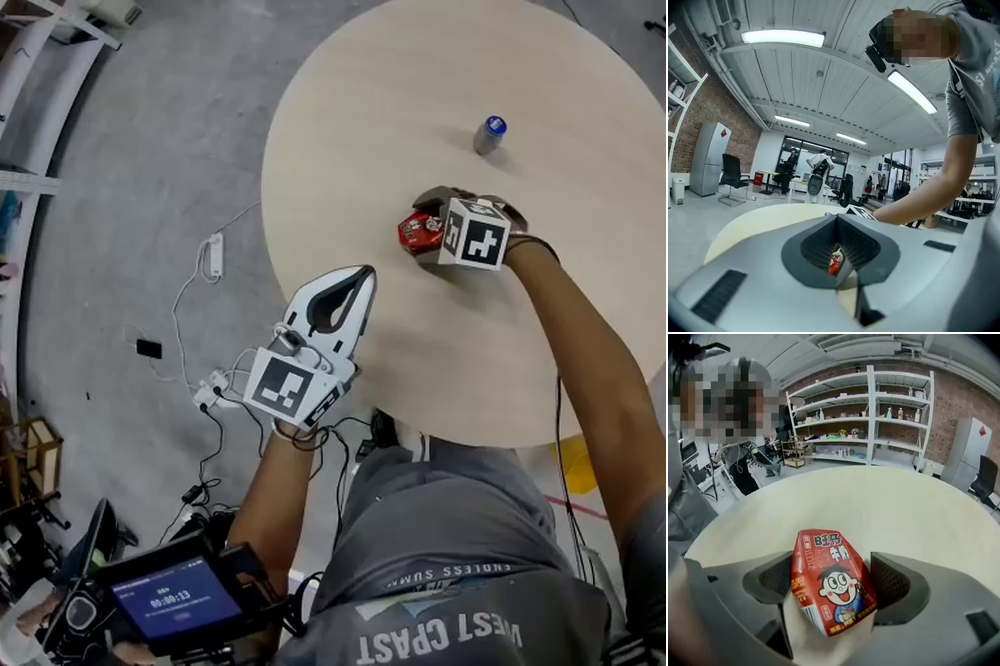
Work out how far the point at (762,135) is from the camera's viewpoint. Roughly is fine.
About 4.1m

How far from the camera would you say the point at (875,120) is? Roughly is fine.
About 2.7m

Can you tell how far the point at (839,140) is from the camera? Roughly is fine.
About 5.0m

The point at (791,137) is less than 10m from camera, true?
Yep

i need the depth for the point at (768,96)
Roughly is fine.
About 2.2m

I'm wondering how far the point at (762,135) is from the point at (791,137). Roughly is fine.
About 1.4m

How far away does the point at (888,98) sit from the point where this was shot? Roughly is fine.
About 1.7m

